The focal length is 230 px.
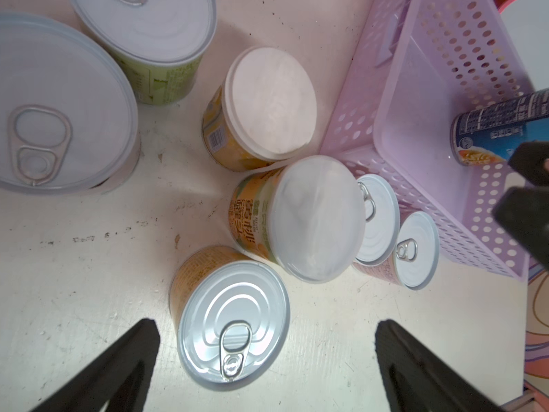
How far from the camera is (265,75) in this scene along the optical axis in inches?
5.43

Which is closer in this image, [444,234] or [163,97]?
[163,97]

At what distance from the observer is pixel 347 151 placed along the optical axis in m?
0.210

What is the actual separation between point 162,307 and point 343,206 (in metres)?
0.154

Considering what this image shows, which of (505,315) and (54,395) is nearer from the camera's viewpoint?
(54,395)

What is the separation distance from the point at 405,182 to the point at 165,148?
20.0cm

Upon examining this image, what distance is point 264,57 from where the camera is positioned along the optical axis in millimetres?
138

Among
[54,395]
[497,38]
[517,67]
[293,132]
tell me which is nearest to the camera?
[54,395]

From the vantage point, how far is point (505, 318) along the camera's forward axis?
49.0 centimetres

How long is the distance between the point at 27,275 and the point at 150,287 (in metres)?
0.071

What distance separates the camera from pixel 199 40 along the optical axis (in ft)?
0.433

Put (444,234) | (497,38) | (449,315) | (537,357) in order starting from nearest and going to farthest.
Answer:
(444,234) → (497,38) → (449,315) → (537,357)

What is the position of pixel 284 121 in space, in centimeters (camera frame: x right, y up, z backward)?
(0.6, 5.0, -14.5)

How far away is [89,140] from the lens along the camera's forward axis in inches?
4.22

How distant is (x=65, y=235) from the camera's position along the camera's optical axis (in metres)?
0.147

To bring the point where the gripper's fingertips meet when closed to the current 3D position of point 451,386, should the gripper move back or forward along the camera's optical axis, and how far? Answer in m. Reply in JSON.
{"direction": "back", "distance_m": 0.033}

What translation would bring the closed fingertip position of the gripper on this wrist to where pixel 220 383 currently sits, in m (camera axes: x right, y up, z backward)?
(-0.029, -0.051, -0.043)

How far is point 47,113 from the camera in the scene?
0.099m

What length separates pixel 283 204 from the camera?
134 millimetres

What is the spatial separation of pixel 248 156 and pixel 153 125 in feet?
0.276

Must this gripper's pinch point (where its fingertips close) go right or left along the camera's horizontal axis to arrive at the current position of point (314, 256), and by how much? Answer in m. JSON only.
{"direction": "right", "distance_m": 0.027}

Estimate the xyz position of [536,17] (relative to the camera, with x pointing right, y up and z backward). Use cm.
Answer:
(36.4, 24.6, -33.1)

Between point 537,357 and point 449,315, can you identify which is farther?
point 537,357

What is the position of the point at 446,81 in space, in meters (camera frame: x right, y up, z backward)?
(0.270, 0.183, -0.371)

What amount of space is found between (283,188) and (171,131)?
0.354ft

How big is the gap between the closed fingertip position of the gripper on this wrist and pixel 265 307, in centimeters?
6.0

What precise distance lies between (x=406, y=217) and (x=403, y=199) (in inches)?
0.66
